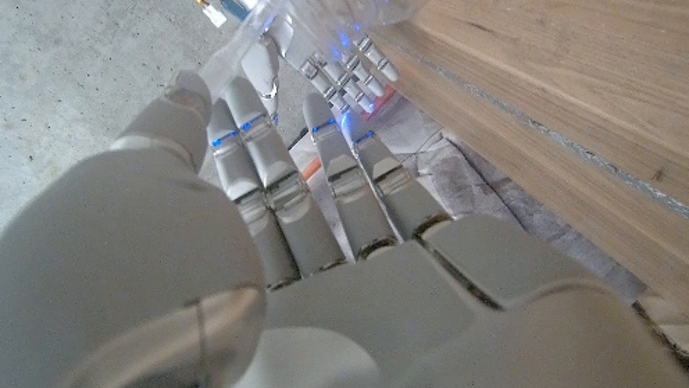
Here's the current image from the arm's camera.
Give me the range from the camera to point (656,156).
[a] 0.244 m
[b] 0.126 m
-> a
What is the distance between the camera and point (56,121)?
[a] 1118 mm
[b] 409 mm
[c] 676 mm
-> c
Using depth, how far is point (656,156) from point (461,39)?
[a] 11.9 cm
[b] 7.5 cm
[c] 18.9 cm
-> c
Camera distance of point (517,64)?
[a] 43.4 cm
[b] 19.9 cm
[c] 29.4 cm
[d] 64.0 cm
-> c
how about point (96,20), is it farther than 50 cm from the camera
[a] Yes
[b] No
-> a
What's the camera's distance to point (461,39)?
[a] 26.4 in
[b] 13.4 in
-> b
